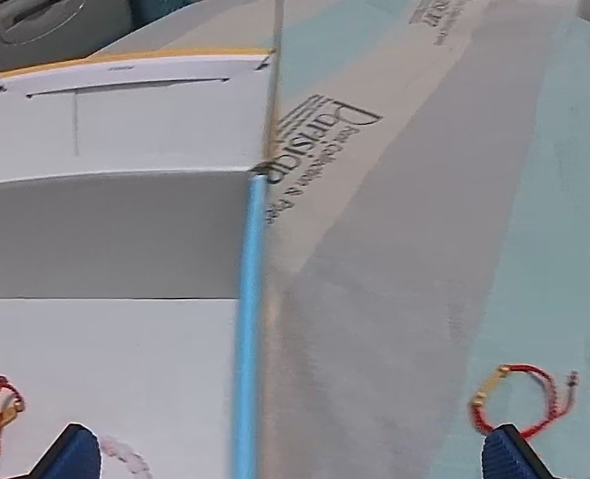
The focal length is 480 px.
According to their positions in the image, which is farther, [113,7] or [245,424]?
[113,7]

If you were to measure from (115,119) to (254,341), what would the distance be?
0.388 metres

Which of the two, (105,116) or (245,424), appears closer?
(245,424)

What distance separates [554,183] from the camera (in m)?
0.488

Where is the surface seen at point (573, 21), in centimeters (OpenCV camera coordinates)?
(62.8, -52.4, 87.2)

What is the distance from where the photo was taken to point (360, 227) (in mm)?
421

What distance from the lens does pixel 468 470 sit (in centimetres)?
26.0

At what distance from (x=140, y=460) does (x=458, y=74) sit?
680mm

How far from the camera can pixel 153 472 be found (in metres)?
0.261

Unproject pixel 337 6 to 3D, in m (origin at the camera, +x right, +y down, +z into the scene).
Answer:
(0.084, -0.474, 0.876)

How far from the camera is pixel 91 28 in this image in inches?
32.97

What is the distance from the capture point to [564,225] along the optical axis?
0.435 metres

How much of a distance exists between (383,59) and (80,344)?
60.9 centimetres

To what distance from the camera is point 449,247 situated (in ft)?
1.327

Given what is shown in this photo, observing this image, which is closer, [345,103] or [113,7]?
[345,103]

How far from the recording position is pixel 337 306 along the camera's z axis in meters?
0.356

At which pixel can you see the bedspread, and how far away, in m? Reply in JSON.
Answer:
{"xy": [439, 299], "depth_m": 0.360}

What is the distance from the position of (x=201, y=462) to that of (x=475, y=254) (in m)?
0.284

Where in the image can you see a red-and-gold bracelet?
[512, 407]
